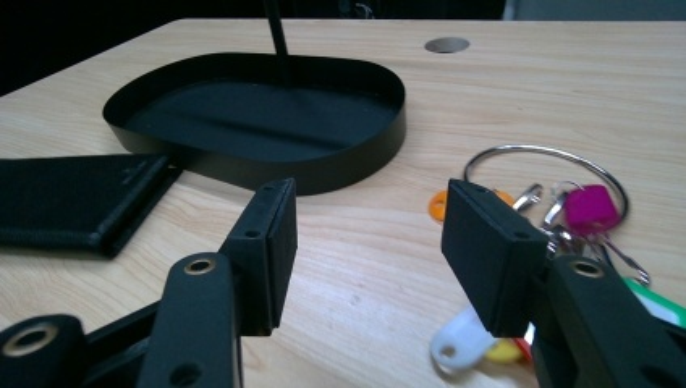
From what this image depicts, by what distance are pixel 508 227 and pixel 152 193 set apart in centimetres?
25.0

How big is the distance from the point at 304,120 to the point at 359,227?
140 millimetres

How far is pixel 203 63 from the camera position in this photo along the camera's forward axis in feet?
1.301

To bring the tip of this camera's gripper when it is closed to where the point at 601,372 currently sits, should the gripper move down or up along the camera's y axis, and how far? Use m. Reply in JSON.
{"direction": "down", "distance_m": 0.019}

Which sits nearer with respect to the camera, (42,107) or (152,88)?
(152,88)

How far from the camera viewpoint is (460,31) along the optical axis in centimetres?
42.5

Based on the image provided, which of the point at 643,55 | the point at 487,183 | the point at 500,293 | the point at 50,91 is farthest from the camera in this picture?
the point at 50,91

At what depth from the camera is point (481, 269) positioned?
0.084 metres

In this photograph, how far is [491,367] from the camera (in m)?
0.142

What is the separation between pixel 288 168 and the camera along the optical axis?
22.2 cm

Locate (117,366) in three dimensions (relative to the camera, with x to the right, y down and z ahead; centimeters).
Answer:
(-3.7, 2.9, 5.8)

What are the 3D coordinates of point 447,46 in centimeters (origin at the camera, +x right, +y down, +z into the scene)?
(11.9, -16.8, 39.7)

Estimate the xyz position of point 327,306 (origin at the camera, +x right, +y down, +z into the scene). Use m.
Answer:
(-0.007, 0.056, 0.173)

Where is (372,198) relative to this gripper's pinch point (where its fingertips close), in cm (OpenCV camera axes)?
(1.1, -0.4, 11.5)

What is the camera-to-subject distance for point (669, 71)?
0.956ft

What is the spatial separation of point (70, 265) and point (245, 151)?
141mm

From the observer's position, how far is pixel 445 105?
30.0 centimetres

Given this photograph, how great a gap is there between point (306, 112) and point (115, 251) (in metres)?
0.187

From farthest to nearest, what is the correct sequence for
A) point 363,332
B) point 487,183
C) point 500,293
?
point 487,183, point 363,332, point 500,293

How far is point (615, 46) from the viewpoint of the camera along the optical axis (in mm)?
341

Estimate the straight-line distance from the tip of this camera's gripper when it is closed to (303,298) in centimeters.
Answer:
8.6

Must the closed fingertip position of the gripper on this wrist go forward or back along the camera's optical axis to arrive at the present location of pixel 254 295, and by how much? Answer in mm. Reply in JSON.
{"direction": "back", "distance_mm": 39}

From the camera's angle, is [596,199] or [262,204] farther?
[596,199]

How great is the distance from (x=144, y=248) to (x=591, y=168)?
28.6 centimetres

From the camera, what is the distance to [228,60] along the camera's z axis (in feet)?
1.281

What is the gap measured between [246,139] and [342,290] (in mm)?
178

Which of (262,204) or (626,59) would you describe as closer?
(262,204)
